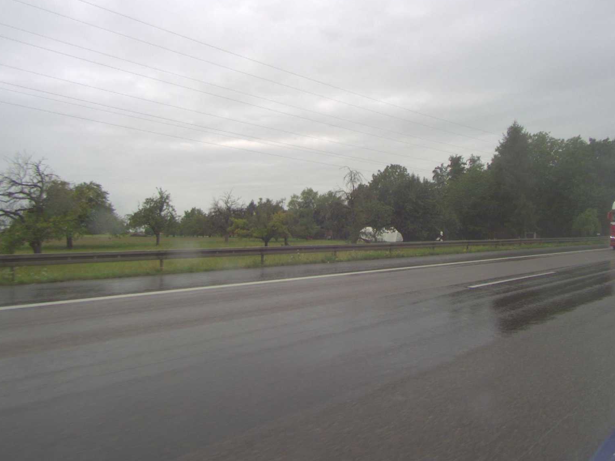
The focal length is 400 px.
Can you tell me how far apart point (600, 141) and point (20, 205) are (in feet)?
252

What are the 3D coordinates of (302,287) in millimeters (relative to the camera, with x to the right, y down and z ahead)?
(-125, 1336, 9743)

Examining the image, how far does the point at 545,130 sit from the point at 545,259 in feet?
179

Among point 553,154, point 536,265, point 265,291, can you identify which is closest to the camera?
point 265,291

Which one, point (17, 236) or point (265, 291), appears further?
point (17, 236)

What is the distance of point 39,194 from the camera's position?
22897 mm

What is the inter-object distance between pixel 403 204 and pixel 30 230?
1448 inches

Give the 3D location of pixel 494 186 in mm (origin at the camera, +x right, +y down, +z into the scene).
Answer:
(25079, -5649, 53637)

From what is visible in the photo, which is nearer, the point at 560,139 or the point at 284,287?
the point at 284,287

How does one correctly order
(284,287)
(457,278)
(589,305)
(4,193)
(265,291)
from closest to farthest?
(589,305) < (265,291) < (284,287) < (457,278) < (4,193)

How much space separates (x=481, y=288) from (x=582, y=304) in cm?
210

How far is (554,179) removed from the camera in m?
59.2

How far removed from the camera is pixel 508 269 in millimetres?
14286

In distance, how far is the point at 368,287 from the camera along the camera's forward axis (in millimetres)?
9733

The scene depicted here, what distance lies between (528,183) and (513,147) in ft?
16.8

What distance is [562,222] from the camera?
60.4 meters

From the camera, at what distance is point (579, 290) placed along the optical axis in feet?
31.3

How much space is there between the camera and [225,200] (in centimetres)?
5623

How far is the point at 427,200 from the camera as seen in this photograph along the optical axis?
4600cm

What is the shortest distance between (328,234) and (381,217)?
30.6 meters

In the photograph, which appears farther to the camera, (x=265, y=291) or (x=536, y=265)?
(x=536, y=265)

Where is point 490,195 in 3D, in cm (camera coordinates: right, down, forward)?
(2751, -511, 6026)

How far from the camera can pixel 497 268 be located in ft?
46.8
